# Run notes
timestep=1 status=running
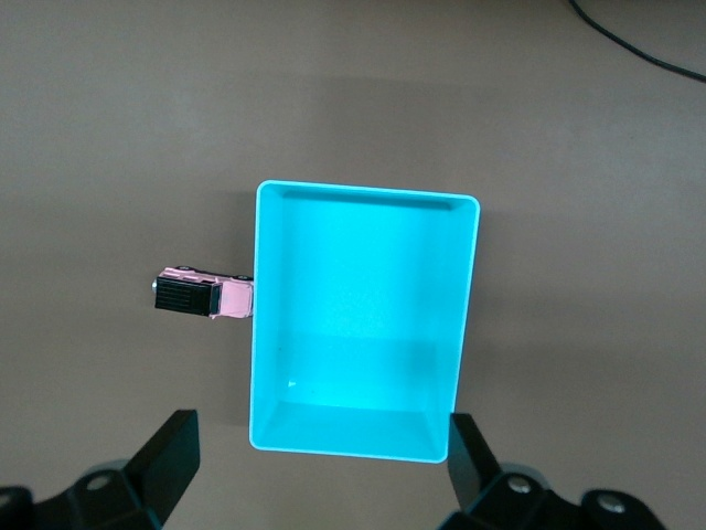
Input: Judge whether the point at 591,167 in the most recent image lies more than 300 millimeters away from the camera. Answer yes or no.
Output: Yes.
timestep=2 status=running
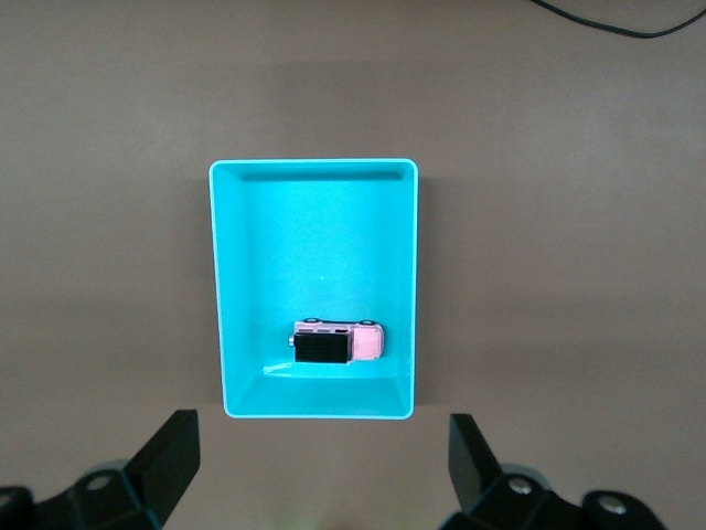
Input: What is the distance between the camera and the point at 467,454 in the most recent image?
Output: Around 123 millimeters.
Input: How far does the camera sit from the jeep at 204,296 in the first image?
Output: Looks like 503 millimeters.
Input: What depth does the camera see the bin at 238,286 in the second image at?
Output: Approximately 566 millimeters.
